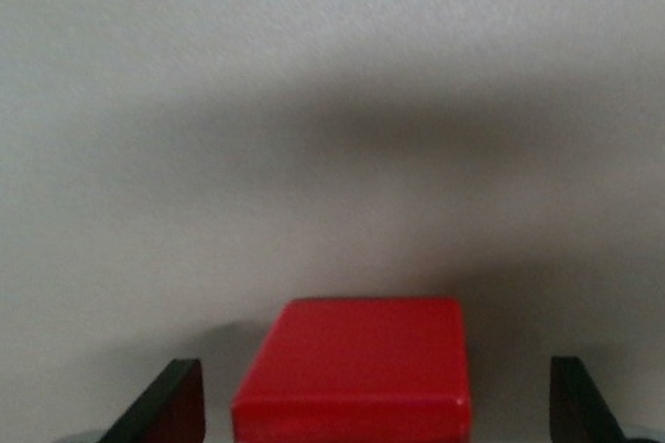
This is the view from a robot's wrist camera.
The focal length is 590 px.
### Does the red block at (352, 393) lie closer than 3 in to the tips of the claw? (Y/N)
Y

